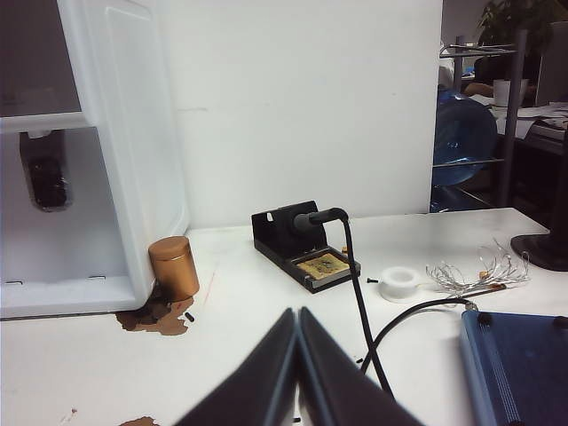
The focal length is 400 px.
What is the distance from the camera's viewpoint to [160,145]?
54.4 cm

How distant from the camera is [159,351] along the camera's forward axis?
406 millimetres

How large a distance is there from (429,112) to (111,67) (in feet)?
1.59

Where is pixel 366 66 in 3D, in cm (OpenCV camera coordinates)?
(12.1, -22.7, 63.2)

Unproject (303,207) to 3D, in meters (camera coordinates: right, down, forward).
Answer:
(0.021, -0.006, 0.557)

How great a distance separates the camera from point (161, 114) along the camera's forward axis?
0.56 m

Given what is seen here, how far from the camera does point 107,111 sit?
397 mm

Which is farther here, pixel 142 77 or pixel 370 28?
pixel 370 28

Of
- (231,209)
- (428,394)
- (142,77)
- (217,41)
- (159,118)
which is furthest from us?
(231,209)

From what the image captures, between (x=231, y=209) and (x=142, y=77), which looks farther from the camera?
(x=231, y=209)

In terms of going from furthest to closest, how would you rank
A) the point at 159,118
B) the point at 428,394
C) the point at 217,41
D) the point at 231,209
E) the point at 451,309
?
the point at 231,209 → the point at 217,41 → the point at 159,118 → the point at 451,309 → the point at 428,394

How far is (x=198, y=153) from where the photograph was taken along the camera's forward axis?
0.66m

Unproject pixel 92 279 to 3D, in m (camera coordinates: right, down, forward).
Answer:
(-0.244, 0.084, 0.504)

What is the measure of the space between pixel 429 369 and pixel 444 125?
104.1 cm

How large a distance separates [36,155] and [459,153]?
120.9 cm

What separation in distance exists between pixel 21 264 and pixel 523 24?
5.771 ft

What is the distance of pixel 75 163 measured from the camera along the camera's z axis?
1.388ft

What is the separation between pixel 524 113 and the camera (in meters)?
1.49

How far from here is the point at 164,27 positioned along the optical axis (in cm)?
58.8

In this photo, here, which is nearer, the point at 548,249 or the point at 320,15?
the point at 548,249

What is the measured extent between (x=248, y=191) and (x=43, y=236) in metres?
0.31

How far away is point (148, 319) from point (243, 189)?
0.963 feet

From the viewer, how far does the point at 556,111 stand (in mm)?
1484
